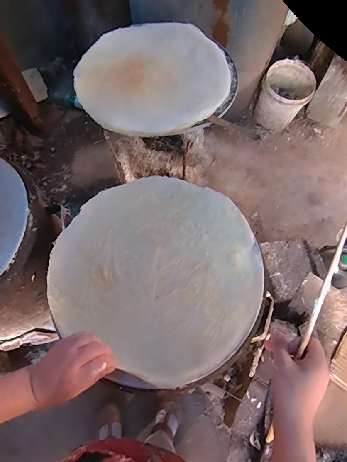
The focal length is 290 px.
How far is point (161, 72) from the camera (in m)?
0.696
